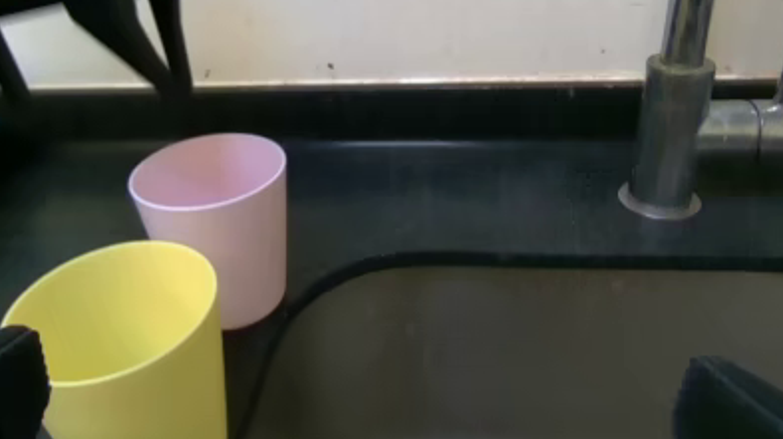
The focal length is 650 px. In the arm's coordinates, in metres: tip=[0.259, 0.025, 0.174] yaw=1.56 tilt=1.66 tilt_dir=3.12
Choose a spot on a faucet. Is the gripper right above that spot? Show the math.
Faucet: at (704, 2)
Spot straight below the gripper: below the picture
Gap right in the picture: about 0.158 m
Gap up in the picture: about 0.277 m
Picture right, in the arm's axes = (cos(yaw), sin(yaw)) = (cos(1.56), sin(1.56)) = (0.011, 1.000)
Picture up, in the arm's axes = (-sin(yaw), cos(yaw)) = (-1.000, 0.011)
Move = gap right * picture right + gap up * picture up = 0.158 * (0.011, 1.000) + 0.277 * (-1.000, 0.011) = (-0.275, 0.161) m
Goal = tip + move = (0.259, 0.025) + (-0.275, 0.161) = (-0.016, 0.186) m
Distance to move = sqrt((-0.275)^2 + 0.161^2) = 0.319 m
Lined up (within 0.02 m)? 0.319 >= 0.02, so no
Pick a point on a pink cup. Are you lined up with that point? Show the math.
Pink cup: at (215, 231)
Spot straight below the gripper: below the picture
Gap right in the picture: about -0.087 m
Gap up in the picture: about 0.156 m
Picture right, in the arm's axes = (cos(yaw), sin(yaw)) = (cos(1.56), sin(1.56)) = (0.011, 1.000)
Picture up, in the arm's axes = (-sin(yaw), cos(yaw)) = (-1.000, 0.011)
Move = gap right * picture right + gap up * picture up = -0.087 * (0.011, 1.000) + 0.156 * (-1.000, 0.011) = (-0.157, -0.085) m
Goal = tip + move = (0.259, 0.025) + (-0.157, -0.085) = (0.102, -0.060) m
Distance to move = sqrt((-0.157)^2 + (-0.085)^2) = 0.179 m
Lined up (within 0.02 m)? 0.179 >= 0.02, so no
